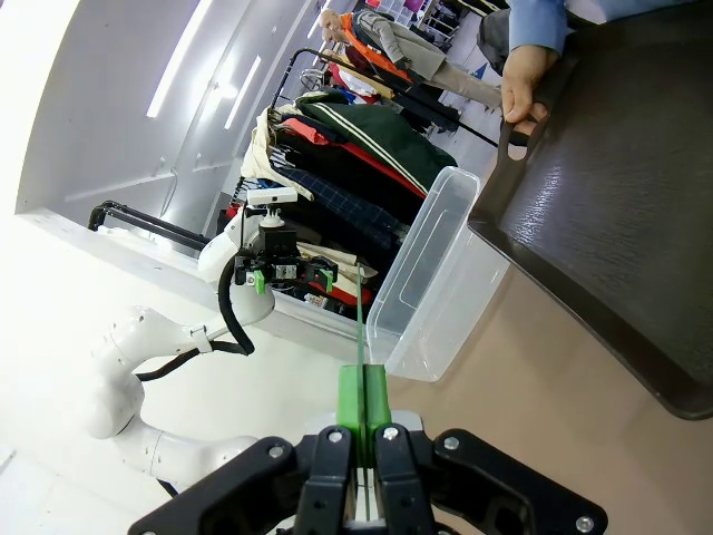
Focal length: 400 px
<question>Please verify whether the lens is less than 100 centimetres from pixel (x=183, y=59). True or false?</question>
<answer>False.</answer>
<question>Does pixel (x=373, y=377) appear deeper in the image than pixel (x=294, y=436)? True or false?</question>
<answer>False.</answer>
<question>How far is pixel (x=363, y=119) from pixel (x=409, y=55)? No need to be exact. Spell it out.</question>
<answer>One hundred fifty-two centimetres.</answer>
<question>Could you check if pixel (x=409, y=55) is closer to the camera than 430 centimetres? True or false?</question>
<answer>True.</answer>
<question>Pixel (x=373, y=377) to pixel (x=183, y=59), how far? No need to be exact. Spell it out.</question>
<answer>Three hundred forty-six centimetres.</answer>
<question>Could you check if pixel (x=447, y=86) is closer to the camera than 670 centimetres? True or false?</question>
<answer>True.</answer>
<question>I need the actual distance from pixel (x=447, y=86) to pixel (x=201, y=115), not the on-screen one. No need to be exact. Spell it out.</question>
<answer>Two hundred fifty-four centimetres.</answer>
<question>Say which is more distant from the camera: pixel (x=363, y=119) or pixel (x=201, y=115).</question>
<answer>Pixel (x=201, y=115).</answer>
